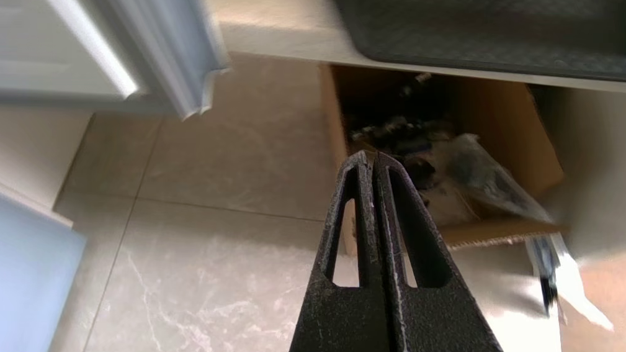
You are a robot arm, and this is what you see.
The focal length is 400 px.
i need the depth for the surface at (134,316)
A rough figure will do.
Approximately 109 cm.
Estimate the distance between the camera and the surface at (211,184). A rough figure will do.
Approximately 125 cm.
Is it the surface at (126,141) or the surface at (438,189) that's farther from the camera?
The surface at (126,141).
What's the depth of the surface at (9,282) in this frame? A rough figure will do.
Approximately 89 cm.
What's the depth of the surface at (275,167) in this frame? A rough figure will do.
Approximately 127 cm.
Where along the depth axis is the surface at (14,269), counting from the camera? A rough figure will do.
Approximately 90 cm.
